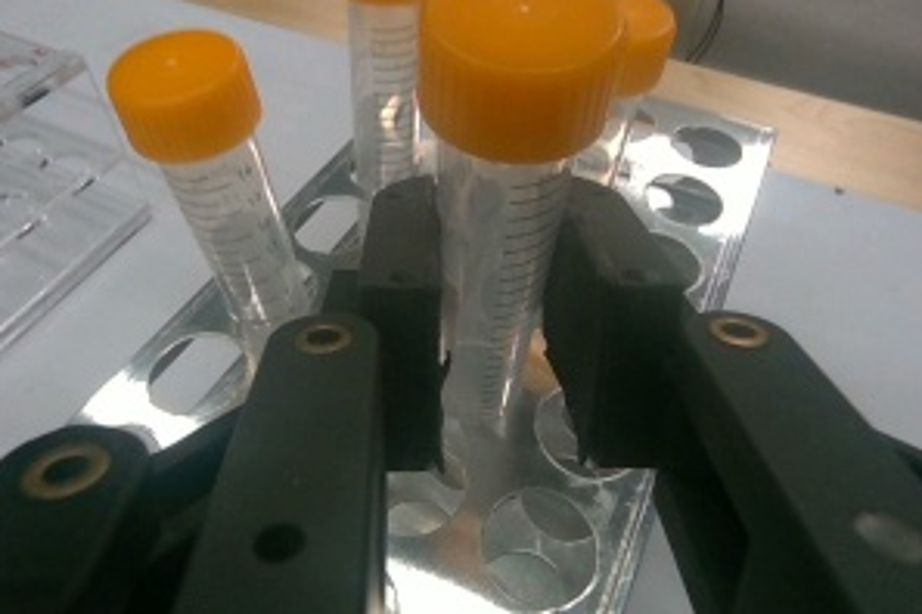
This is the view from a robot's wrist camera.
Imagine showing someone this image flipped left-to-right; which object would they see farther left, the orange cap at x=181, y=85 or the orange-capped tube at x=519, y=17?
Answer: The orange-capped tube
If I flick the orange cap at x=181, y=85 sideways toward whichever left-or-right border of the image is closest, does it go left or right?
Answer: Left
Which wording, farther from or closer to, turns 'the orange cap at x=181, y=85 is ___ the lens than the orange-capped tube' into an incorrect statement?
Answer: Closer to
